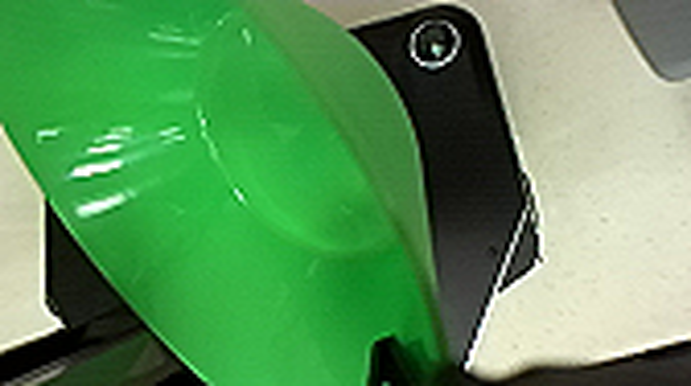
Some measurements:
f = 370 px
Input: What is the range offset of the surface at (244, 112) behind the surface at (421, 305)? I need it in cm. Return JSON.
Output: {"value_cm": 8.8}
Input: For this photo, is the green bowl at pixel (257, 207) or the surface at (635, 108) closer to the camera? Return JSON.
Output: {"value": "green bowl at pixel (257, 207)"}
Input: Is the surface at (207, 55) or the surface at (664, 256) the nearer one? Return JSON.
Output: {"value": "surface at (207, 55)"}
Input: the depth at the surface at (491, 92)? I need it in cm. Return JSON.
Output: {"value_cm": 41.8}
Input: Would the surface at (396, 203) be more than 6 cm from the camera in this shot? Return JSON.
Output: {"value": true}
